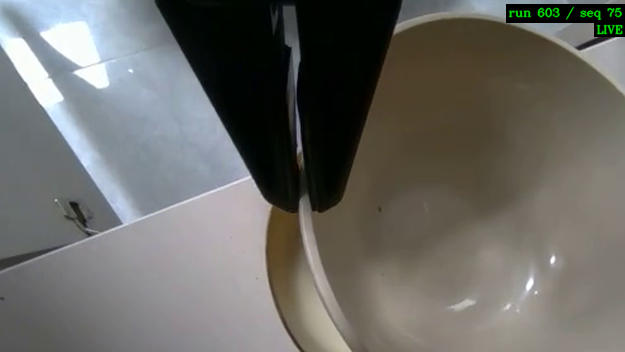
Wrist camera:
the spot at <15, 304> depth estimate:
17.9 cm.
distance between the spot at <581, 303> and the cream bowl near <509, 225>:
4.3 cm.
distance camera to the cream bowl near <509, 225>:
18.7 cm.
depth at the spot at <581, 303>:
16.4 cm.
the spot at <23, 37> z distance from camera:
55.3 cm.
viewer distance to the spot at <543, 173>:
18.2 cm.
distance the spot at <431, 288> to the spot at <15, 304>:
17.7 cm.
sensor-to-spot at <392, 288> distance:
17.0 cm.
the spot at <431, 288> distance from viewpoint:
17.7 cm.
